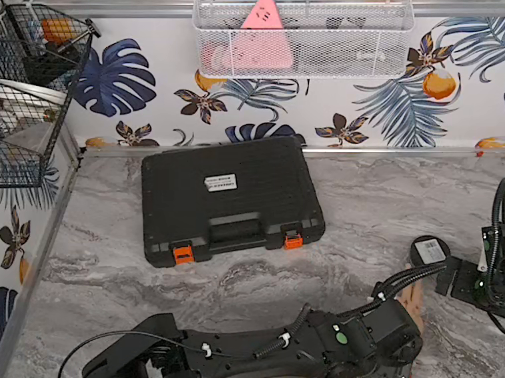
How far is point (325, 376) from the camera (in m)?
0.597
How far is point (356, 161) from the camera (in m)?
1.228
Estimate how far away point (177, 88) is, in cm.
114.4
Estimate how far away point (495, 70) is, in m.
1.093
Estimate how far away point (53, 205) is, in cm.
118.9
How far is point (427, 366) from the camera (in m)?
0.904
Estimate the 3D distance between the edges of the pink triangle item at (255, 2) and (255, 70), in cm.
11.9
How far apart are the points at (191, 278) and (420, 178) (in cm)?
58.9
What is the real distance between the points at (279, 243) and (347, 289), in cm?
16.6
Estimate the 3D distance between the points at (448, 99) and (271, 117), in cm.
42.0
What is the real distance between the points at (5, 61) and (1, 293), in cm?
45.9
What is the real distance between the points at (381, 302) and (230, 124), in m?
0.708
